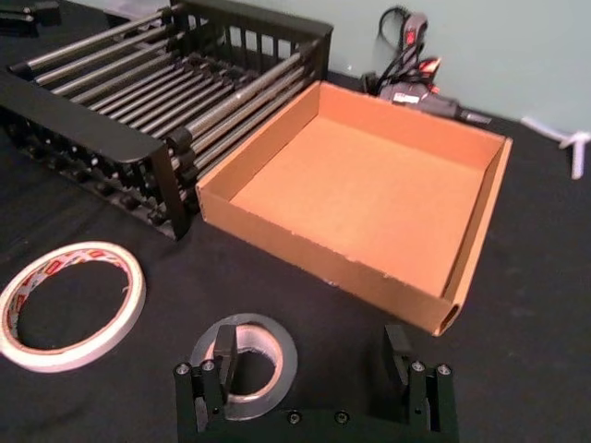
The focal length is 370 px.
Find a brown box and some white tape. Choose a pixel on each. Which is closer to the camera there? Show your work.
Brown box: at (366, 191), depth ≈ 33.2 cm
White tape: at (78, 354), depth ≈ 21.4 cm
Depths: 21.4 < 33.2
Answer: white tape
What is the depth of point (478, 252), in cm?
24.1
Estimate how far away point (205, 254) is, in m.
0.280
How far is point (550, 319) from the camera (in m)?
0.250
